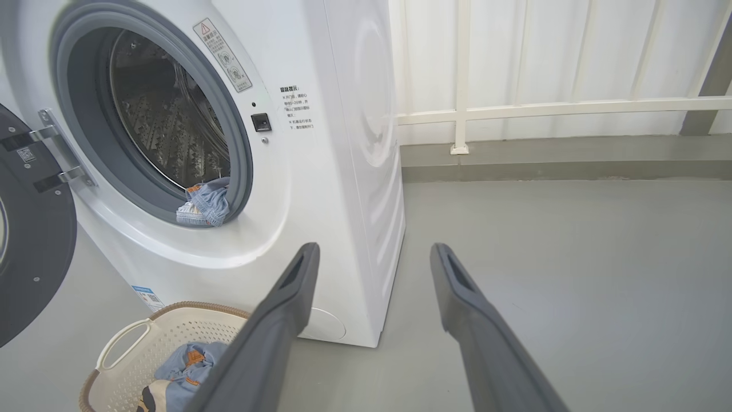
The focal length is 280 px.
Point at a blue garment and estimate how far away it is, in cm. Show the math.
Pixel: (204, 210)
Endpoints: (202, 224), (203, 184)
Size in the image = sqrt((203 - 202)^2 + (224 - 184)^2) = 40 px
Real size ≈ 6.1 cm
Distance from the camera = focal length * real size / size in the image = 280 * 6.1 / 40 = 42.7 cm
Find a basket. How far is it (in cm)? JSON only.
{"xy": [189, 322], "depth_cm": 54.8}
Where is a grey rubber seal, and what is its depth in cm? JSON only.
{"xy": [90, 23], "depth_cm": 31.0}
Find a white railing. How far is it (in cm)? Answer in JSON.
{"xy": [466, 113], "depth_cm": 97.3}
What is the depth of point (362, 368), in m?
0.503
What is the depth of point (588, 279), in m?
0.582
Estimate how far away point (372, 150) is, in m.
0.452
